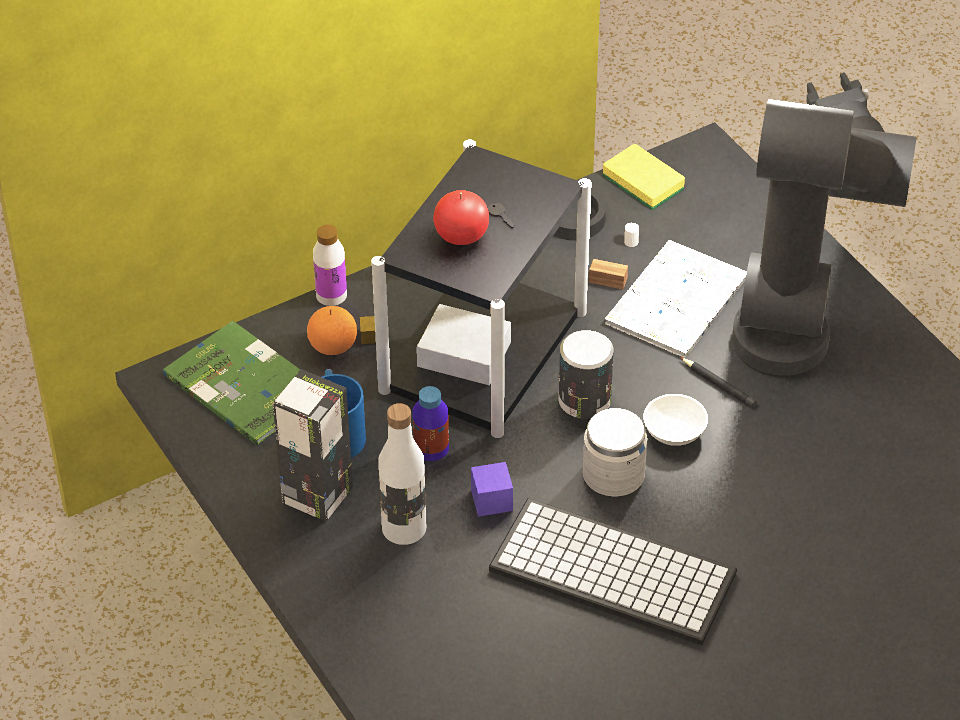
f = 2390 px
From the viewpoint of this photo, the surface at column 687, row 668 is 3.06 m away.
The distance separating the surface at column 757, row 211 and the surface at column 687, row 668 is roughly 0.87 m.
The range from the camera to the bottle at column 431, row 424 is 3.25 m.
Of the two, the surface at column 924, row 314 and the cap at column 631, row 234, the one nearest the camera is the cap at column 631, row 234.
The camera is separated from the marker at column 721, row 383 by 3.39 m.
